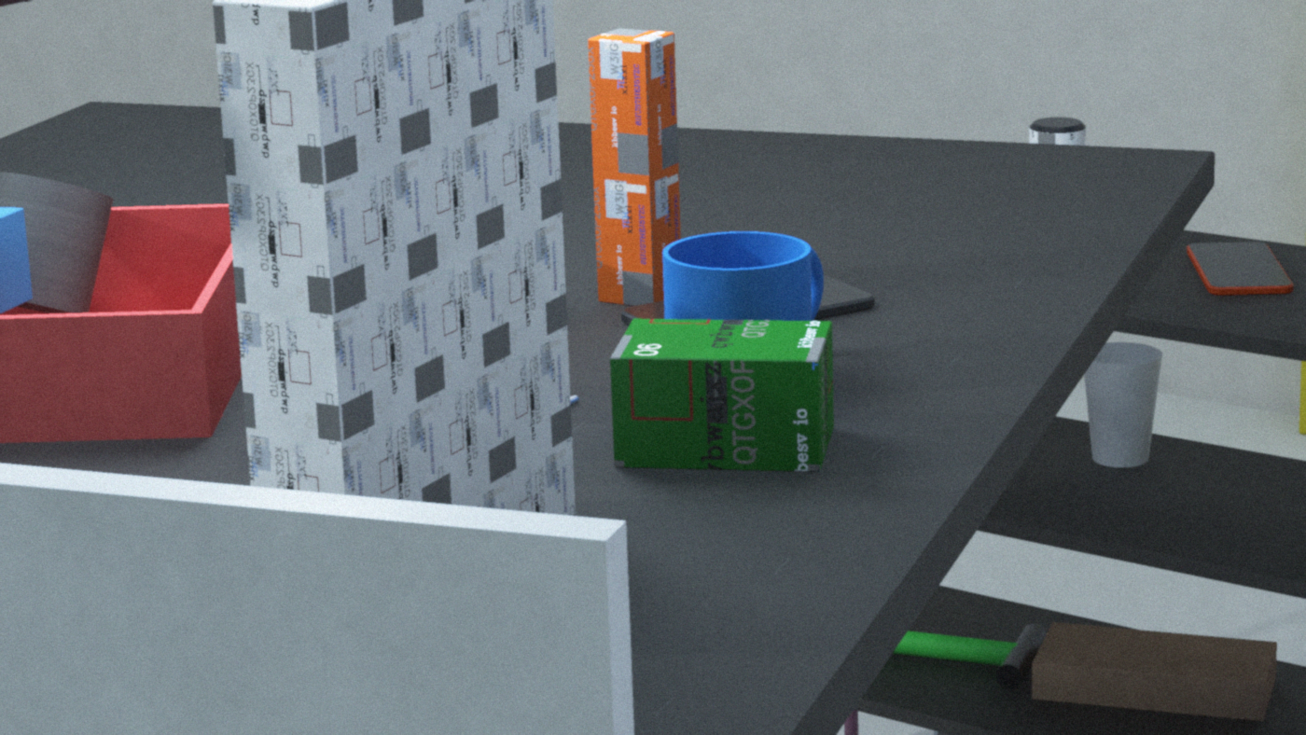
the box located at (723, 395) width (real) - 0.12m
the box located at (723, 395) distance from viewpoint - 1.58m
